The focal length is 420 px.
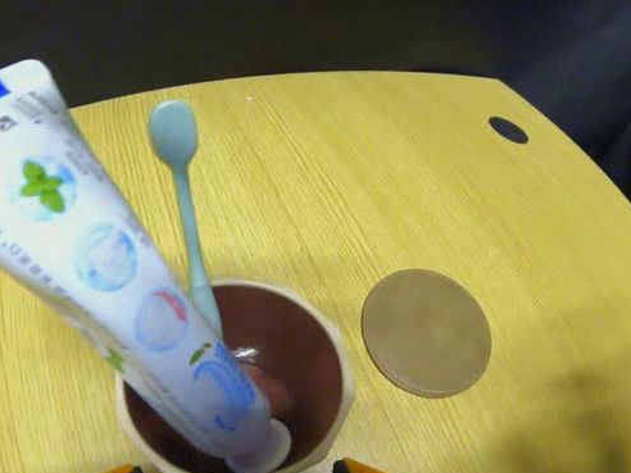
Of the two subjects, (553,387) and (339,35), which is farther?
(339,35)

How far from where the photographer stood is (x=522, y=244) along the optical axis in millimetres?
292

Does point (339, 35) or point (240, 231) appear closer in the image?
point (240, 231)

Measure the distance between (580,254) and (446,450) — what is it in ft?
0.769

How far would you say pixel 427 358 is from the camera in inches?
8.40

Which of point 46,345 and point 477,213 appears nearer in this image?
point 46,345

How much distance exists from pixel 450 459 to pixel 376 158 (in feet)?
0.795

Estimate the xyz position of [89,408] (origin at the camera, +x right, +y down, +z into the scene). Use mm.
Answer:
(-106, 91, 156)

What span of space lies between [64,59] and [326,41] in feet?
0.736

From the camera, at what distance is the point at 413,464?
0.173 meters

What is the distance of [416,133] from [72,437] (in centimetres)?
35.8

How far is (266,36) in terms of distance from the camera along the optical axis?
12.37 inches

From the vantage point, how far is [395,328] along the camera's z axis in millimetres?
222

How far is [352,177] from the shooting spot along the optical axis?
0.297 meters

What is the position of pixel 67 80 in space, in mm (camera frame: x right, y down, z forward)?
(-182, -150, 258)

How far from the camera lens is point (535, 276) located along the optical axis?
274 mm

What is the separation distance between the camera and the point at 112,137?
0.898 ft
